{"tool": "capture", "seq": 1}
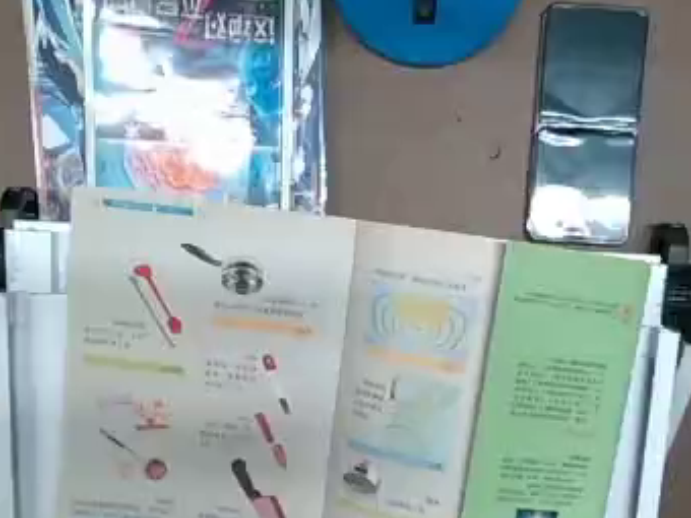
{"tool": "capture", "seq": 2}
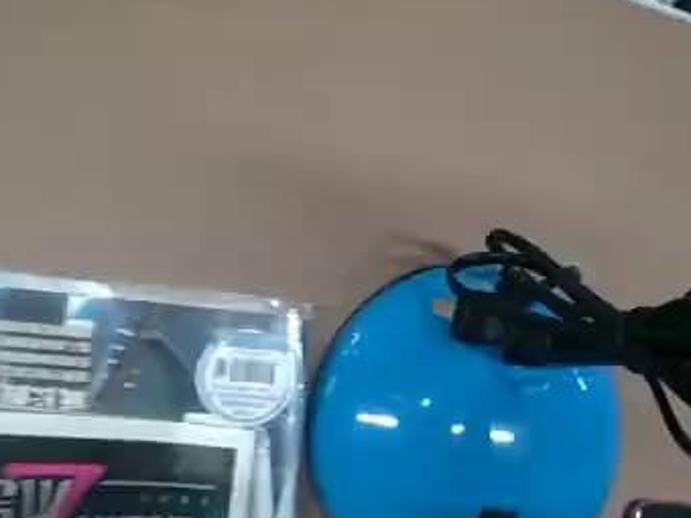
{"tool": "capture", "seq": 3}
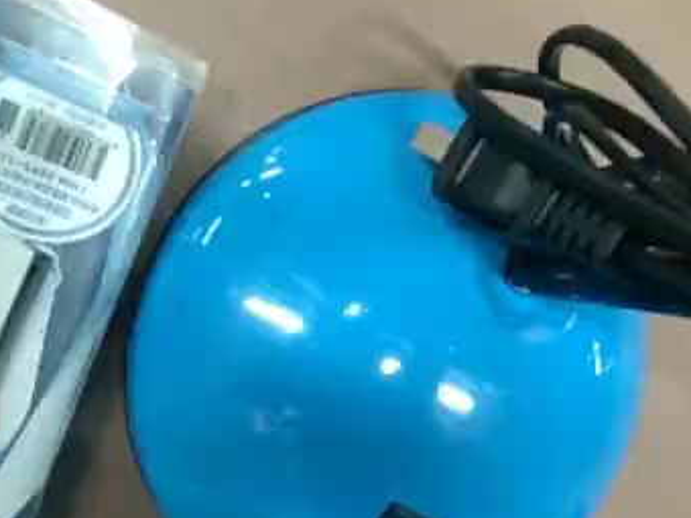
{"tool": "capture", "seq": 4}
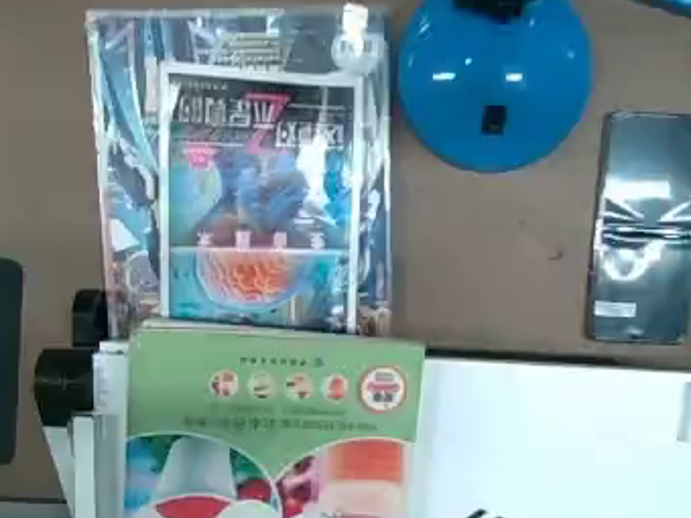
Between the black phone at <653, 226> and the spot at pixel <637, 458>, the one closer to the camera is the spot at pixel <637, 458>.
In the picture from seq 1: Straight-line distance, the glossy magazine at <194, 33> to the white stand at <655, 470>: 42.2 centimetres.
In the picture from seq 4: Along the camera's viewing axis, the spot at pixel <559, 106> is 56.9 centimetres out.
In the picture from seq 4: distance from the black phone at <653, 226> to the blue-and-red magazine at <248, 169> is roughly 29.6 centimetres
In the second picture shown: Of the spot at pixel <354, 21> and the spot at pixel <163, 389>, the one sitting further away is the spot at pixel <354, 21>.
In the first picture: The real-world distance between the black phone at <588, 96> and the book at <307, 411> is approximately 30.4 centimetres.
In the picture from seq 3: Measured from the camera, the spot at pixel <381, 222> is 17.8 centimetres away.
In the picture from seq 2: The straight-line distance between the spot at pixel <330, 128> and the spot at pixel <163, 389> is 12.1 centimetres.
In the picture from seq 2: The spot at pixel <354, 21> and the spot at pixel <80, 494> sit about 20.9 centimetres from each other.
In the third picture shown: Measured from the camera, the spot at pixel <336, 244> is 17.6 centimetres away.
